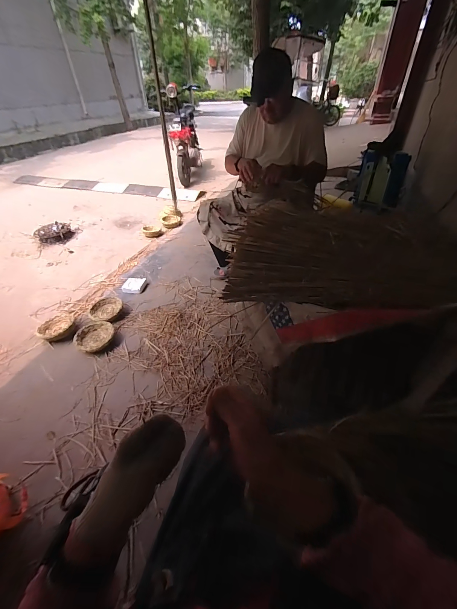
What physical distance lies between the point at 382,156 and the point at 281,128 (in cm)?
125.0

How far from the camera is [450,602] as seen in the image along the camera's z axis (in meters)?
0.23

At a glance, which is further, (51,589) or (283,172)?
(283,172)

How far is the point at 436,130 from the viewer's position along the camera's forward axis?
1.85 meters

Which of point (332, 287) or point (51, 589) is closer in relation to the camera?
point (51, 589)

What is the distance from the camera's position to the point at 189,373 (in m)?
1.20

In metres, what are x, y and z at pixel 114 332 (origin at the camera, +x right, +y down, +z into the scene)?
(-0.604, 0.150, 1.417)

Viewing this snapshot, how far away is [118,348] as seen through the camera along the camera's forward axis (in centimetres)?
136.9

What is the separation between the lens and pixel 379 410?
74.8cm

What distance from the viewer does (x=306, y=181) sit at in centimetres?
144.6

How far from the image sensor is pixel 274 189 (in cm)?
144.3

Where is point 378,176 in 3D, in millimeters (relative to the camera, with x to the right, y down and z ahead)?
(1251, -1066, 2229)

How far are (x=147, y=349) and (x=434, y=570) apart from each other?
124.4 centimetres

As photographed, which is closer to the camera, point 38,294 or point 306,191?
point 306,191

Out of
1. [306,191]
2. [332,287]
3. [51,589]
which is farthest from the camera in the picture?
[306,191]

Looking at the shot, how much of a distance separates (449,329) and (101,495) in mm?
706

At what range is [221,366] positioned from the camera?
3.976ft

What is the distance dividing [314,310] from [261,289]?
149 millimetres

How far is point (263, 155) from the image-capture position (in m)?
1.50

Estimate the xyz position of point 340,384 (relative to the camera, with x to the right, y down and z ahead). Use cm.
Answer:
(37.7, 27.0, 90.5)

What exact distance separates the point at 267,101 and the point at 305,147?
1.023 feet

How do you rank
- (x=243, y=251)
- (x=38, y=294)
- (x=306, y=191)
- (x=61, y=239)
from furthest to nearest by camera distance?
(x=61, y=239) > (x=38, y=294) > (x=306, y=191) > (x=243, y=251)

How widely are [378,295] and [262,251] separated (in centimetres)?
33.3
